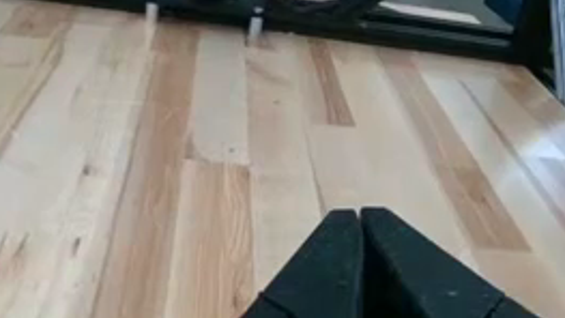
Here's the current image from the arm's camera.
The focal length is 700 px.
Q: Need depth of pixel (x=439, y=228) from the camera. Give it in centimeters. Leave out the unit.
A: 44.5
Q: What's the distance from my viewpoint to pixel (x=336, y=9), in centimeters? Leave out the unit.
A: 74.2
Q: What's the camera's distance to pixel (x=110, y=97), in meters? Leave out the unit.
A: 0.538
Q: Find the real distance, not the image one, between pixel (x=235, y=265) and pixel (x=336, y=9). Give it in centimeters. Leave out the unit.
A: 43.0
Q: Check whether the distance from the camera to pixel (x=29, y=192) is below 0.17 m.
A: no
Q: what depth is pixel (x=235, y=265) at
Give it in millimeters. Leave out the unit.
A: 381
